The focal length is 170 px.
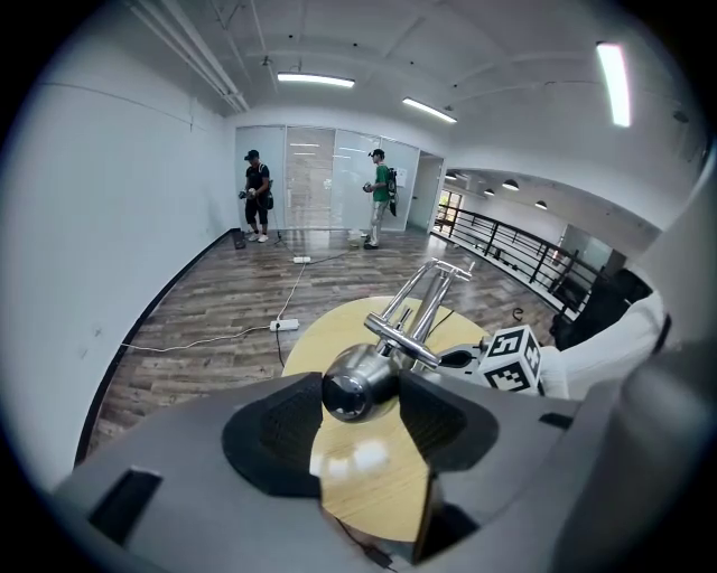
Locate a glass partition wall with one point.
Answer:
(326,180)

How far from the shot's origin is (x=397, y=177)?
4.086m

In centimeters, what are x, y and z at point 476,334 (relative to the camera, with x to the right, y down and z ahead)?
(36.9, 14.8, 47.8)

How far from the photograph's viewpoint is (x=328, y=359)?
362 millimetres

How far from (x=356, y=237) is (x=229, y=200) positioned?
318.6 cm

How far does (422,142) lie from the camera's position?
12.053 feet

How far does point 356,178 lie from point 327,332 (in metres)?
4.485

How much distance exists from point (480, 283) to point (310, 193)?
4136 mm

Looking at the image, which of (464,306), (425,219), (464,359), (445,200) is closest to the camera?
(464,359)

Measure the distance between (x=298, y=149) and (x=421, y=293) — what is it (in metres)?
4.098

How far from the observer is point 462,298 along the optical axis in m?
2.105

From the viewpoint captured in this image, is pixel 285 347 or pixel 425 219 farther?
pixel 425 219

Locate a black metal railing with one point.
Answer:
(504, 241)

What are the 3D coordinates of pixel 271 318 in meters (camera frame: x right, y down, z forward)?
(-0.824, 0.273, 1.421)

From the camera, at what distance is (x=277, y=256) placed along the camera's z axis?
8.244 feet

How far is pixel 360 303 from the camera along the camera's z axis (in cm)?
55.7

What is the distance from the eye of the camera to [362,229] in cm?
459.1

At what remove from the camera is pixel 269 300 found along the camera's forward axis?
1.617 metres

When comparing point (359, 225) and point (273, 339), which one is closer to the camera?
point (273, 339)
